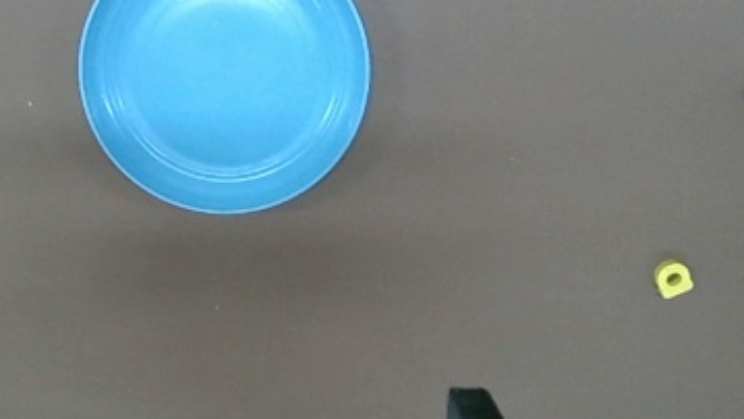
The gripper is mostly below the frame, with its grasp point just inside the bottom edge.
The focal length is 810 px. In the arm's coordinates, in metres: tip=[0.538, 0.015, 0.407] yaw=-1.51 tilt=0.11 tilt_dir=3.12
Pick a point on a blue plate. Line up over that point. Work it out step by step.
Blue plate: at (222, 63)
Spot straight below the gripper: (253, 76)
Offset right in the picture ≈ -0.020 m
Offset up in the picture ≈ 0.009 m
Picture right, in the arm's axes = (cos(yaw), sin(yaw)) = (cos(-1.51), sin(-1.51)) = (0.061, -0.998)
Picture up, in the arm's axes = (-sin(yaw), cos(yaw)) = (0.998, 0.061)
Move = offset right × picture right + offset up × picture up = -0.020 × (0.061, -0.998) + 0.009 × (0.998, 0.061) = (0.008, 0.021) m
New position = tip + move = (0.538, 0.015) + (0.008, 0.021) = (0.546, 0.036) m
Distance to move = √(0.008² + 0.021²) = 0.022 m
Lined up before the move (within 0.02 m)? 0.022 ≥ 0.02, so no
